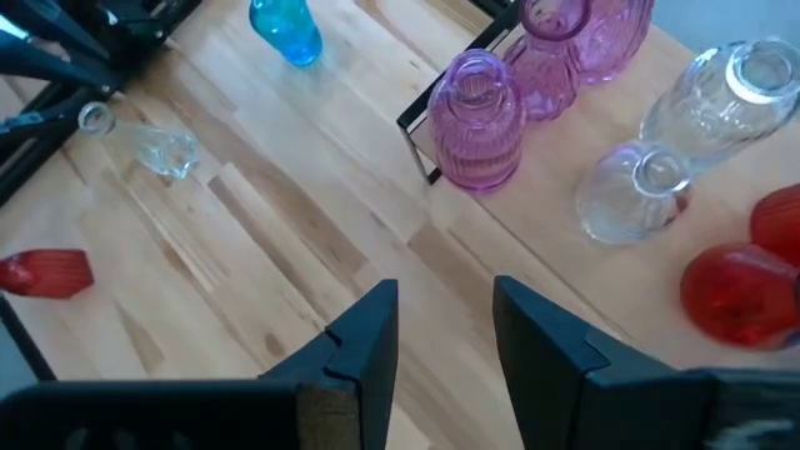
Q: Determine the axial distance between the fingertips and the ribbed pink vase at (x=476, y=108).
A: Roughly 12.6 centimetres.
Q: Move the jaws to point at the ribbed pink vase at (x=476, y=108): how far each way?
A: Right by 2.5 centimetres; up by 3.8 centimetres.
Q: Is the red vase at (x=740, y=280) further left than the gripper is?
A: No.
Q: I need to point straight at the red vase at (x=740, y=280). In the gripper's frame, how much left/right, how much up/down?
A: Right by 18.7 centimetres; down by 5.9 centimetres.
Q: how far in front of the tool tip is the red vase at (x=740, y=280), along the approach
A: Roughly 11.7 centimetres.
